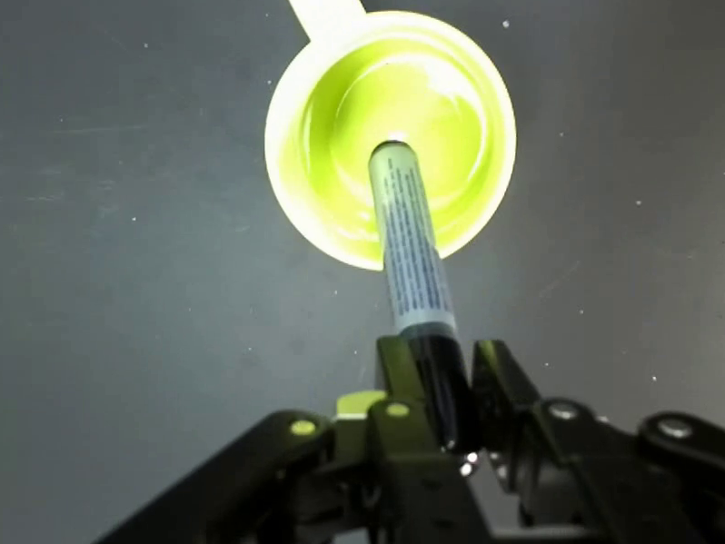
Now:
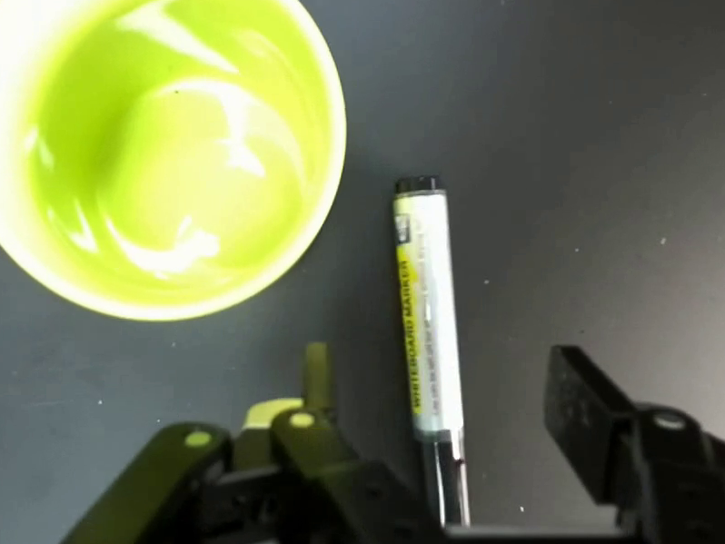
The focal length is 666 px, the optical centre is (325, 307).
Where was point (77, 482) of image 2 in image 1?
[324, 343]
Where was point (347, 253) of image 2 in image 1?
[521, 178]
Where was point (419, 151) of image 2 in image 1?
[586, 89]
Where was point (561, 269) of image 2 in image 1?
[711, 184]
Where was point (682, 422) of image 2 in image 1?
on the gripper
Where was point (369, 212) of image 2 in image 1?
[541, 144]
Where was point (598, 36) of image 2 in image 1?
out of view
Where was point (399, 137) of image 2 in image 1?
[569, 78]
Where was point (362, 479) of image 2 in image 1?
on the gripper
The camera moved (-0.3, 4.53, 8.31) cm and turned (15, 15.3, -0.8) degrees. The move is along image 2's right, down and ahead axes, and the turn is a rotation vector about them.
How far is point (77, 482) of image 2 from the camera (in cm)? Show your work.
Same point in image 1: (324, 343)
Lens distortion: small
Corrected for the turn = (324, 343) rotated by (-15, -15.3, 0.8) degrees = (134, 529)
Disparity in x = 134 − 77 = 57 px
Pixels from centre = 134 − 325 = -191 px
Depth = (focal length × move right − pixels from centre × move ahead) ÷ disparity = (666 × (-0.3) − (-191) × 8.31) ÷ 57 = (-199.8 − (-1587.21)) ÷ 57 = 1387.41 ÷ 57 = 24.3 cm
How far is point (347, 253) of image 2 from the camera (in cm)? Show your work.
Same point in image 1: (521, 178)
Lens distortion: small
Corrected for the turn = (521, 178) rotated by (-15, -15.3, 0.8) degrees = (336, 358)
Disparity in y = 358 − 253 = 105 px
Pixels from centre = 358 − 307 = 51 px
Depth = (focal length × move down − pixels from centre × move ahead) ÷ disparity = (666 × 4.53 − 51 × 8.31) ÷ 105 = (3016.98 − 423.81) ÷ 105 = 2593.17 ÷ 105 = 24.7 cm
